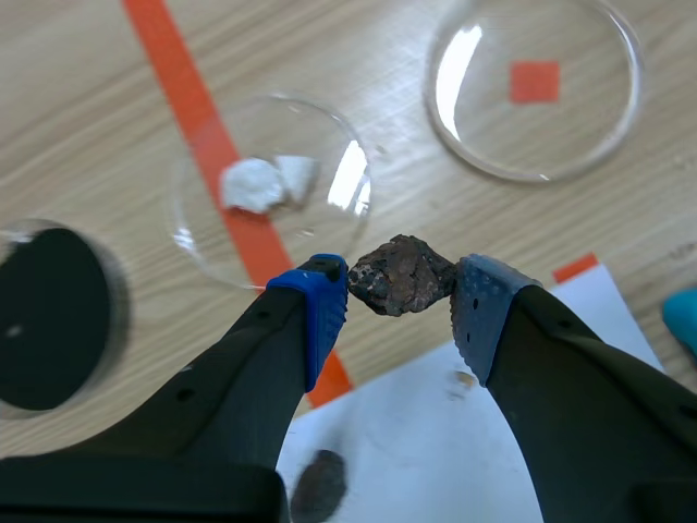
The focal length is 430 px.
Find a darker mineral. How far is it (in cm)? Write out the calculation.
Position in the image: (403, 277)
Endpoints: (377, 312), (428, 246)
Apparent span = √((428 - 377)² + (312 - 246)²) = 83 px
Real span ≈ 2.8 cm
Depth = focal length · real span / apparent span = 430 · 2.8 / 83 = 14.5 cm
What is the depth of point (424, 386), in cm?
17.8
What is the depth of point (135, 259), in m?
0.197
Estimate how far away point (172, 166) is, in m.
0.201
